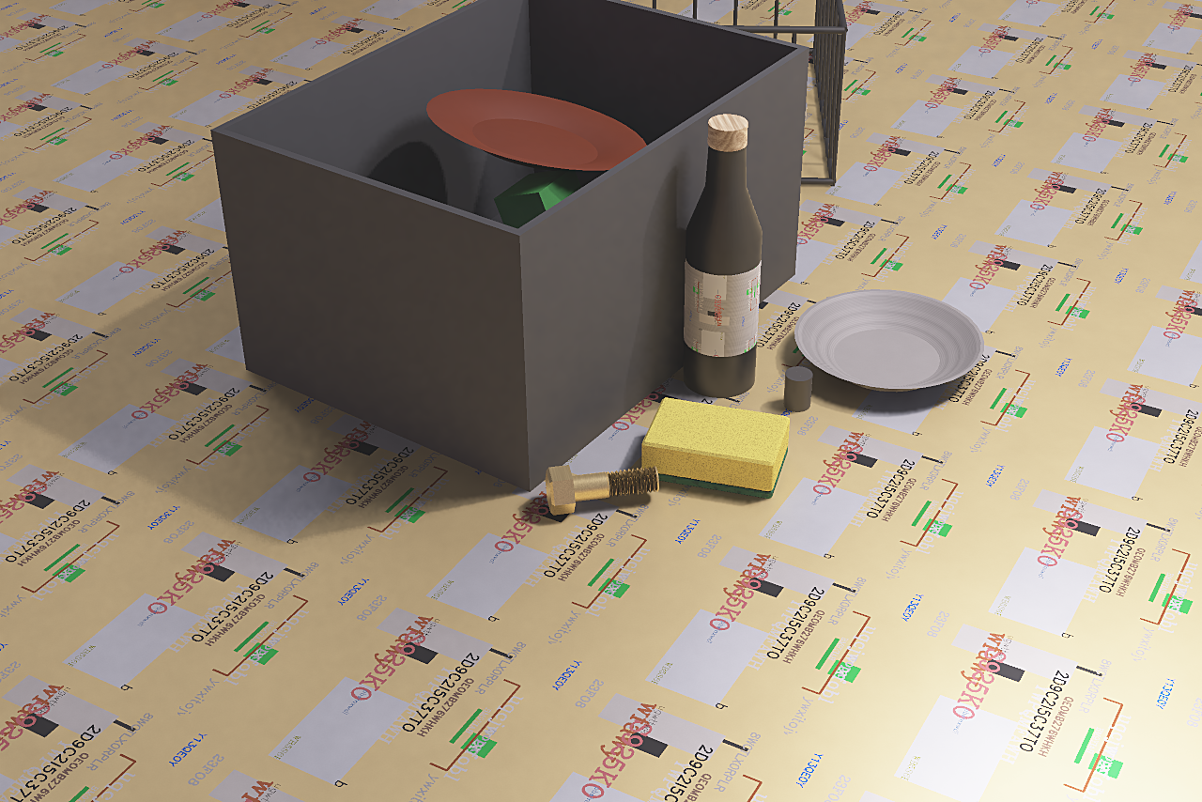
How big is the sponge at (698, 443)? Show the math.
Physical size ≈ 10.6 cm
Edges: (645, 435), (784, 458)
Apparent size = √((784 - 645)² + (458 - 435)²) = 141 px
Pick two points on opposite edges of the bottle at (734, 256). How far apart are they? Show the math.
Physical size ≈ 5.9 cm
Edges: (686, 255), (761, 257)
Apparent size = √((761 - 686)² + (257 - 255)²) = 75 px
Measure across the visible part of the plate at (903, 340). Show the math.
Physical size ≈ 15.6 cm
Edges: (795, 340), (983, 340)
Apparent size = 983 - 795 = 188 px
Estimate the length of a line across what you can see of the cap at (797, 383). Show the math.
Physical size ≈ 3.6 cm
Edges: (796, 411), (799, 366)
Apparent size = √((799 - 796)² + (411 - 366)²) = 45 px
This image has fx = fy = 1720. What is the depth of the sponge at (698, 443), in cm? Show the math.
Depth = focal length · physical size / apparent size = 1720 · 10.6 / 141 = 129.3 cm
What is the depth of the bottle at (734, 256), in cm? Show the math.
Depth = focal length · physical size / apparent size = 1720 · 5.9 / 75 = 135.3 cm
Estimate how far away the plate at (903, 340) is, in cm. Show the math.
Depth = focal length · physical size / apparent size = 1720 · 15.6 / 188 = 142.7 cm
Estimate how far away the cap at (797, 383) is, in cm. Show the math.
Depth = focal length · physical size / apparent size = 1720 · 3.6 / 45 = 137.6 cm
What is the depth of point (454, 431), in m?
1.32
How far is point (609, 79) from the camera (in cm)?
157.9
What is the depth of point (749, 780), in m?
1.05
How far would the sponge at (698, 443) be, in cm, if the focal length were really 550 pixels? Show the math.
Depth = focal length · physical size / apparent size = 550 · 10.6 / 141 = 41.3 cm
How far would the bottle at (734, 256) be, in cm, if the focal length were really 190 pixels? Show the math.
Depth = focal length · physical size / apparent size = 190 · 5.9 / 75 = 14.9 cm
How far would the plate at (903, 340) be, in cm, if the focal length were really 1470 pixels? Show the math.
Depth = focal length · physical size / apparent size = 1470 · 15.6 / 188 = 122.0 cm
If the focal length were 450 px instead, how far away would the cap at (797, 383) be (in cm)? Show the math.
Depth = focal length · physical size / apparent size = 450 · 3.6 / 45 = 36.0 cm
